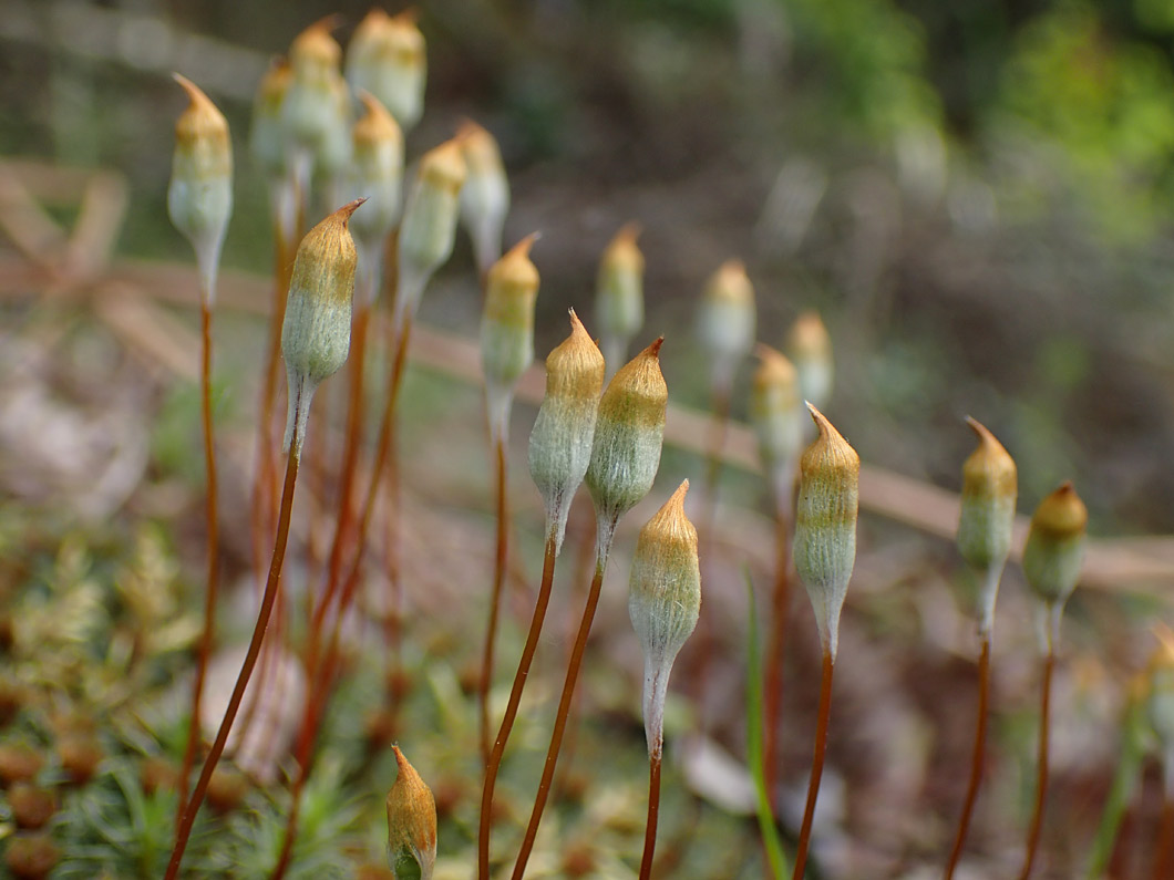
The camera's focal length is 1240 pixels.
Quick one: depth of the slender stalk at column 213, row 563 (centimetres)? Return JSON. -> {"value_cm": 5.4}
